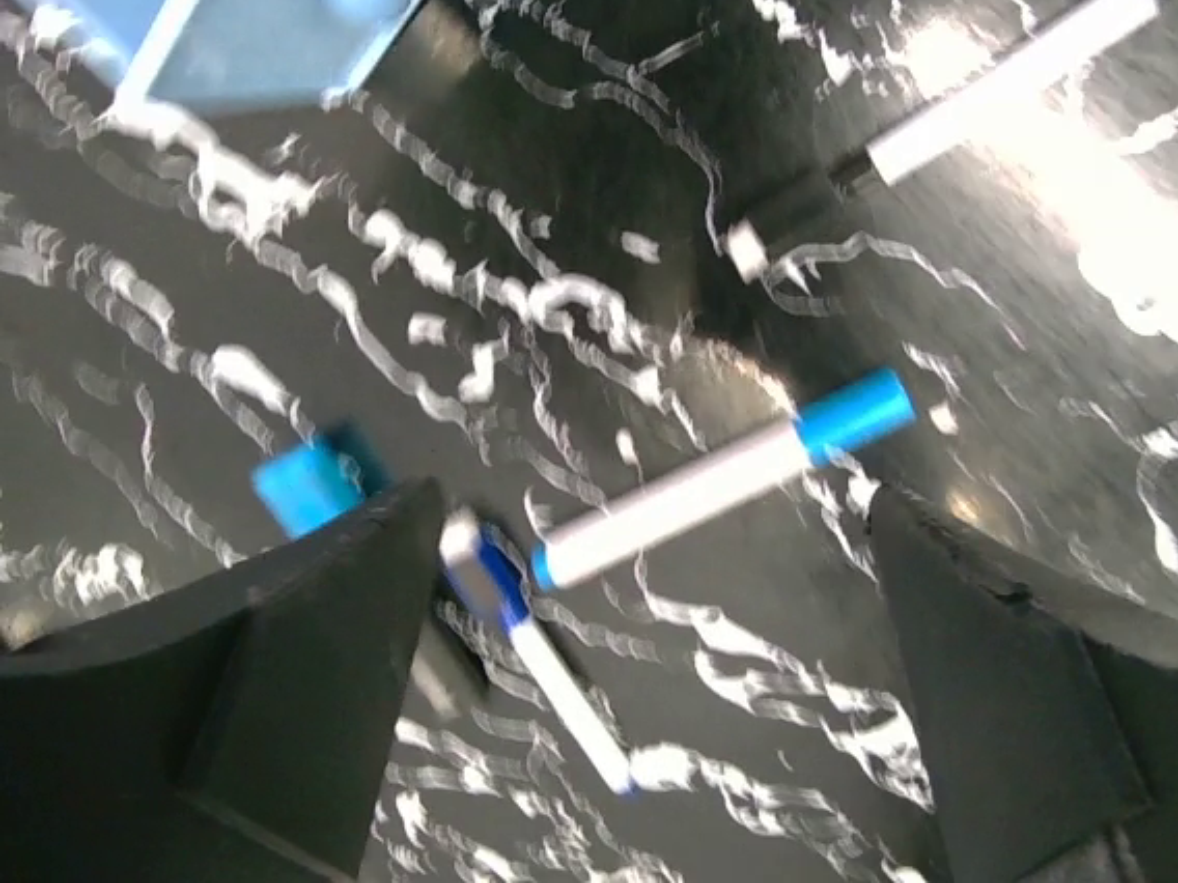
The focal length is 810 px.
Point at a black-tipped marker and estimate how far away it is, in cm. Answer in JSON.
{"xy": [1006, 79], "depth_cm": 18.8}
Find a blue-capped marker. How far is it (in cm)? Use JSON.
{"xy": [716, 477], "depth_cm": 23.3}
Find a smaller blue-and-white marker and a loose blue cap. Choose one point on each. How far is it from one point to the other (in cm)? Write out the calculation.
Smaller blue-and-white marker: pixel (529, 647), depth ≈ 26.3 cm
Loose blue cap: pixel (314, 477), depth ≈ 24.5 cm
Difference across the image ≈ 8.5 cm
Depth difference = 26.3 - 24.5 = 1.8 cm
Straight-line distance = √(difference across the image² + depth difference²) = √(8.5² + 1.8²) = 8.7 cm
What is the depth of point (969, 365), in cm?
21.7
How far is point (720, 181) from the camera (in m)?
0.211
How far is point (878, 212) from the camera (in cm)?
20.7
